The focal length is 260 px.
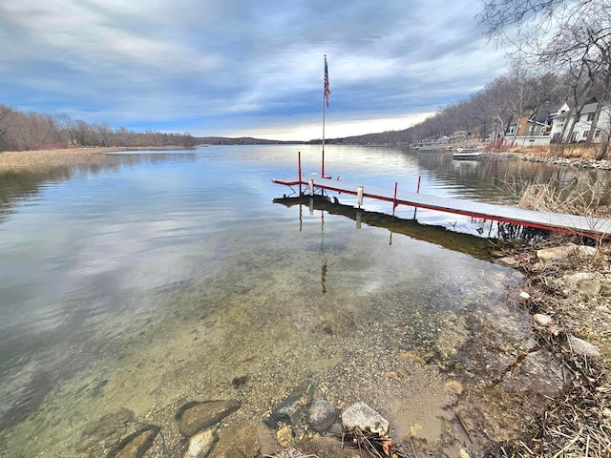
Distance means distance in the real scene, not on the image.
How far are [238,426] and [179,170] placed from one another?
106ft

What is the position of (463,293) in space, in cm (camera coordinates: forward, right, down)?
(539, 324, 132)

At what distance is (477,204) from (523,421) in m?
9.62

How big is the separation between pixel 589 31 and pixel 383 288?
25.1 feet

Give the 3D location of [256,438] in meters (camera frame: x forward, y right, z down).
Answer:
(2.68, -0.50, 2.14)

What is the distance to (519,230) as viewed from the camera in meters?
9.45

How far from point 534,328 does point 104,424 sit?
597 cm

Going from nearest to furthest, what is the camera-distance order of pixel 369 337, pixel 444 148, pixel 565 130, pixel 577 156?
pixel 369 337 < pixel 577 156 < pixel 565 130 < pixel 444 148

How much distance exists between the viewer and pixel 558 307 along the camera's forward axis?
4.38 metres

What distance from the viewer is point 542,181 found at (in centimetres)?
1914

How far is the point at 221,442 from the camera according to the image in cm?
265

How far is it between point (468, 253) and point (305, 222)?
594cm

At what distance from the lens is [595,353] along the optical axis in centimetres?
325

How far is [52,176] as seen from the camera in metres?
25.3

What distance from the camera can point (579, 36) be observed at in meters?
6.18

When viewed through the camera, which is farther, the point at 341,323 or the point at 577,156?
the point at 577,156

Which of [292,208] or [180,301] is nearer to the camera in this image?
[180,301]

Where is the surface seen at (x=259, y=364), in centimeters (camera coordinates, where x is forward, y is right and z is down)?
(368, -65, 190)

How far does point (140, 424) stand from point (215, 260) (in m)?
4.63

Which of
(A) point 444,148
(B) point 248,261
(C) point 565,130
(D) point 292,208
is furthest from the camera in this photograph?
(A) point 444,148

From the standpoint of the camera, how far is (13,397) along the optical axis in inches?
129

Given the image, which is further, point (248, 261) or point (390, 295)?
point (248, 261)

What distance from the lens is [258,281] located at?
6.16m
